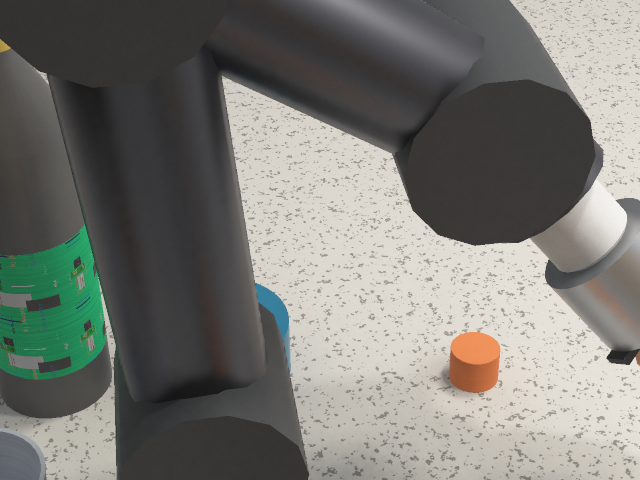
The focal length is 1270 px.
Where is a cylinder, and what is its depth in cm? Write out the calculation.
Location: (474, 362)
Edge pixels: (472, 392), (476, 332)
Apparent size = √((476 − 472)² + (392 − 332)²) = 60 px
Actual size ≈ 4.7 cm
Depth = focal length × actual size / apparent size = 1270 × 4.7 / 60 = 99.5 cm
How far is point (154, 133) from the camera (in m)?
0.606
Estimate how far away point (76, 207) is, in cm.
88.7
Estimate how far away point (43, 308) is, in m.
0.906
